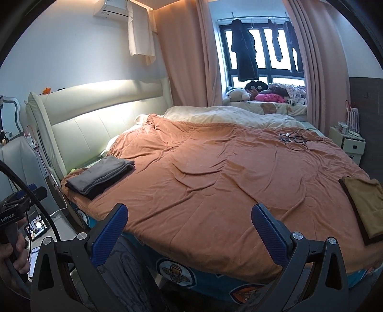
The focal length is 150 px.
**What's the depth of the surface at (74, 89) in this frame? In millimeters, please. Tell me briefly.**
In camera coordinates, the surface at (74, 89) has a depth of 1037 mm.

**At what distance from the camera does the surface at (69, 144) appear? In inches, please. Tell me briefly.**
The range from the camera to the surface at (69, 144) is 39.9 in.

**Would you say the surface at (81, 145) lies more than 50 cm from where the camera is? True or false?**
true

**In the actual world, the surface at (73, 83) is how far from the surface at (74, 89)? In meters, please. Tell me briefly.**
The real-world distance between the surface at (73, 83) and the surface at (74, 89) is approximately 0.075 m.

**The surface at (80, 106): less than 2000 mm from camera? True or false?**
true

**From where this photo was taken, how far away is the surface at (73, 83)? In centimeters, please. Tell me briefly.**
Looking through the camera, the surface at (73, 83) is about 101.6 cm away.

